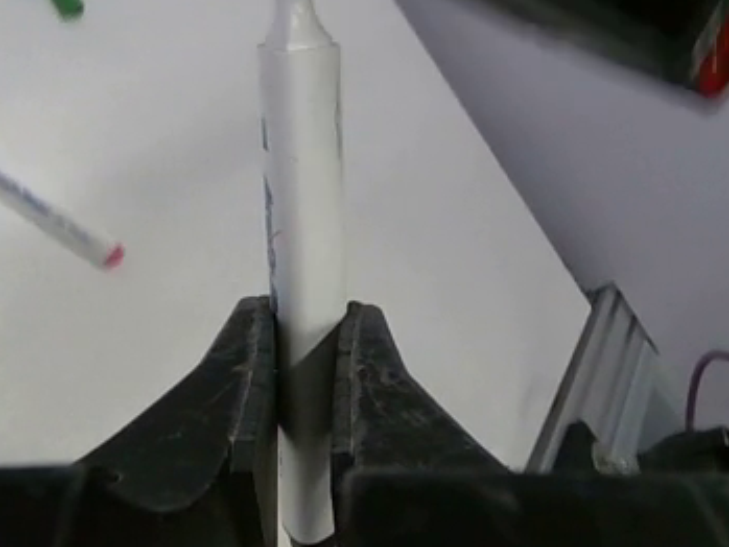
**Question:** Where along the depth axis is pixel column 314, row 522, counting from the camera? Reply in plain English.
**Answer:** Looking through the camera, pixel column 314, row 522 is about 43 mm away.

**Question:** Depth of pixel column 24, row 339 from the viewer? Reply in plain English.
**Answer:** Pixel column 24, row 339 is at a depth of 341 mm.

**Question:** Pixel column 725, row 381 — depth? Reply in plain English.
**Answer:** The estimated depth of pixel column 725, row 381 from the camera is 810 mm.

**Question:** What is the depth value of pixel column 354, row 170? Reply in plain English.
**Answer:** Pixel column 354, row 170 appears at a camera distance of 569 mm.

